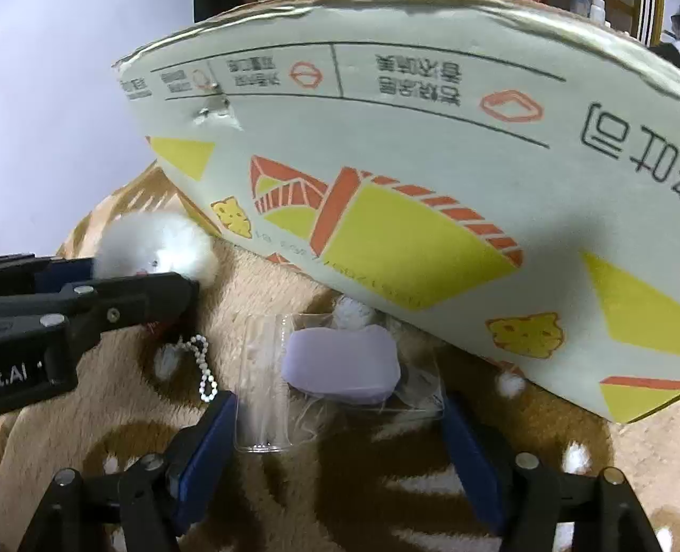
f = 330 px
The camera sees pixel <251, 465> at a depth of 0.103 metres.
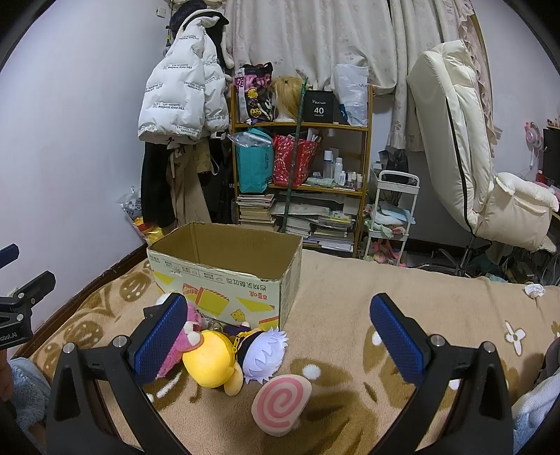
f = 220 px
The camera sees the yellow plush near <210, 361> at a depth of 0.229 metres.
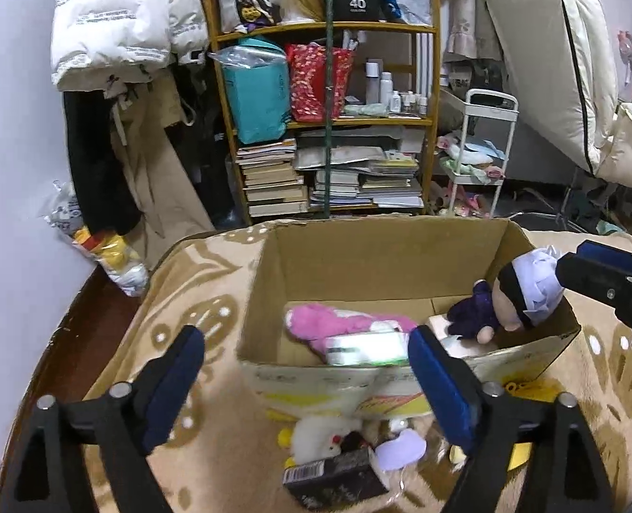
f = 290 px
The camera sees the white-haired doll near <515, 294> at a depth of 0.173 metres.
